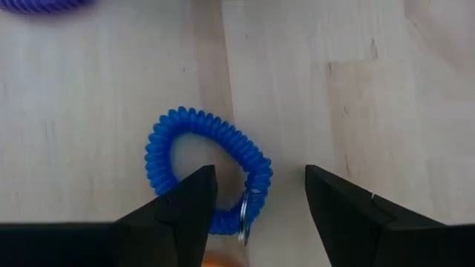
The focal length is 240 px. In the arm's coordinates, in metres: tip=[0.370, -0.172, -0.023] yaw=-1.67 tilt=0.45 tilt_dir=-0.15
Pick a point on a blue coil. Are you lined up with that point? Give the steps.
Blue coil: at (183, 121)
Going straight down, the gripper lands at: (261, 177)
Error right in the picture ~ -0.031 m
Error up in the picture ~ 0.023 m
Picture right, in the arm's axes = (cos(yaw), sin(yaw)) = (cos(-1.67), sin(-1.67)) = (-0.099, -0.995)
Picture up, in the arm's axes = (-sin(yaw), cos(yaw)) = (0.995, -0.099)
Move = error right * picture right + error up * picture up = -0.031 * (-0.099, -0.995) + 0.023 * (0.995, -0.099) = (0.026, 0.029) m
Target = tip + move = (0.370, -0.172) + (0.026, 0.029) = (0.396, -0.143) m
Length of the move = sqrt(0.026**2 + 0.029**2) = 0.039 m
Lined up (within 0.02 m)? 0.039 >= 0.02, so no
